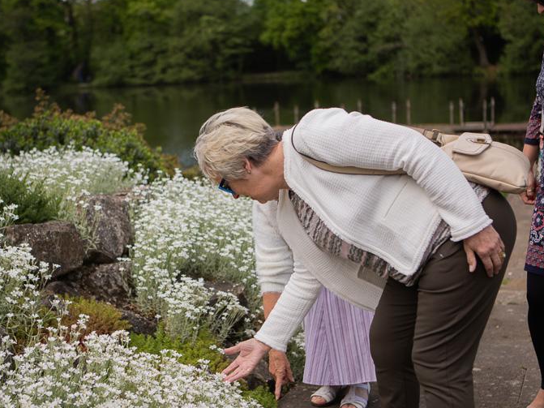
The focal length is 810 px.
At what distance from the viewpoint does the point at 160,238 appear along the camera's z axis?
16.9ft

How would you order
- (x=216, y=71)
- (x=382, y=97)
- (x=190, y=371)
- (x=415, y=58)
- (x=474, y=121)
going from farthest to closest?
(x=216, y=71) > (x=415, y=58) > (x=382, y=97) > (x=474, y=121) > (x=190, y=371)

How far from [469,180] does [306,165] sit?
58 cm

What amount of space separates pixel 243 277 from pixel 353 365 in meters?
1.47

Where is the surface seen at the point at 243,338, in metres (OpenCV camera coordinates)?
(-0.18, 0.85, 5.12)

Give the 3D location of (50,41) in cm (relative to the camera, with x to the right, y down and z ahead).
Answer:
(-1706, -1251, 6175)

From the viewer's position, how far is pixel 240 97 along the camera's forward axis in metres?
48.4

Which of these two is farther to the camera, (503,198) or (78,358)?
(78,358)

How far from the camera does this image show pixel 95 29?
207 feet

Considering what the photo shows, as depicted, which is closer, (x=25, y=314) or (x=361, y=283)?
(x=361, y=283)

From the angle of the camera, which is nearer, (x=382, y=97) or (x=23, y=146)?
(x=23, y=146)

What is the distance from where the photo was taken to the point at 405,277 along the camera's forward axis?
276 centimetres

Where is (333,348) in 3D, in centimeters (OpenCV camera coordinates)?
(31, 74, 417)

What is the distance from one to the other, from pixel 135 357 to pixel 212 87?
180ft

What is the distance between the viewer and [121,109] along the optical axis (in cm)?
1245

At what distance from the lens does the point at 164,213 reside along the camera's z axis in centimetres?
565

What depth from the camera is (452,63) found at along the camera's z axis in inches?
1980

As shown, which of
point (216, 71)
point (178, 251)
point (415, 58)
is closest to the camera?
point (178, 251)

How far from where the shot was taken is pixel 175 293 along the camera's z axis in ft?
14.7

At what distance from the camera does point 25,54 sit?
56177mm

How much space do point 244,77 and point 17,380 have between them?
196 ft

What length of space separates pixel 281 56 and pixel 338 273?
61.5 meters

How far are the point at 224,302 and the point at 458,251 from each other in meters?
2.17
